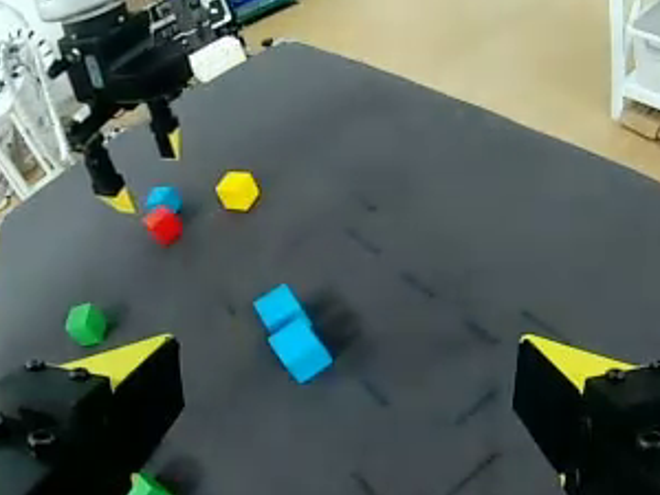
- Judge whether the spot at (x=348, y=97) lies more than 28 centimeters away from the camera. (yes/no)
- yes
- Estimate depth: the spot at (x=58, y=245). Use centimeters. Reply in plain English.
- The z-distance from the camera to the spot at (x=58, y=245) is 59 centimeters.
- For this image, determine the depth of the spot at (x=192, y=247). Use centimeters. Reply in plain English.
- From the lens, the spot at (x=192, y=247) is about 49 centimeters away.
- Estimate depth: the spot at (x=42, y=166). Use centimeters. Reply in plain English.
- The distance from the camera to the spot at (x=42, y=166) is 210 centimeters.
